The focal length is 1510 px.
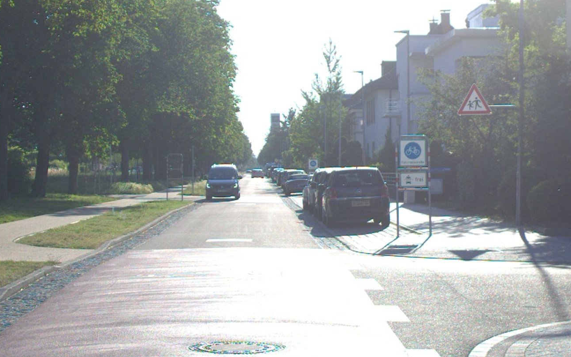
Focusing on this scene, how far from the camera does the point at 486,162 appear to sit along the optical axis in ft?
161

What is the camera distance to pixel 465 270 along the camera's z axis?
22.5 metres

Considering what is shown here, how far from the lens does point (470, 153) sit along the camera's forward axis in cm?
4929

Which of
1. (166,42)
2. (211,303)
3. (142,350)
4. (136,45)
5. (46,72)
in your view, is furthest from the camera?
(166,42)

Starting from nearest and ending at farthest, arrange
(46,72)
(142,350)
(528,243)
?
1. (142,350)
2. (528,243)
3. (46,72)

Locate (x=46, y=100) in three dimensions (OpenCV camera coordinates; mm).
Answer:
(-8378, -2701, 53023)

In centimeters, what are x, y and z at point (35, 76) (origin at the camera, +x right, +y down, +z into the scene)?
(-874, -356, 5305)

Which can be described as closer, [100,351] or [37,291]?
[100,351]

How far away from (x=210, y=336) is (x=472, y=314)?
137 inches

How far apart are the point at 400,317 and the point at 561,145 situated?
18490 millimetres

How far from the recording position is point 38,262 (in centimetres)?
2474

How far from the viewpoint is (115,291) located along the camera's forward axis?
62.2 feet

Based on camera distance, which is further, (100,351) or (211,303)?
(211,303)

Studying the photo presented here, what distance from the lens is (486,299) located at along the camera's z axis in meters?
17.9

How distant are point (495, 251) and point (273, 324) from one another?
13.2 meters

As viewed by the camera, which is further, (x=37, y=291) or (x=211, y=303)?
(x=37, y=291)

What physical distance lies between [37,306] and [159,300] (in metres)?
1.40

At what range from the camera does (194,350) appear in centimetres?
1304

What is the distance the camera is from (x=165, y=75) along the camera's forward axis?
69.4 m

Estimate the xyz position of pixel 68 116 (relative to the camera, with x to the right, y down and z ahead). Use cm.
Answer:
(-873, -248, 6071)

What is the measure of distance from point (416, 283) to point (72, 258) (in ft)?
28.3

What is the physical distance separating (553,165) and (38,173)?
31757mm

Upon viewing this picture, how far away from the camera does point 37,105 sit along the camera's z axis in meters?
61.1
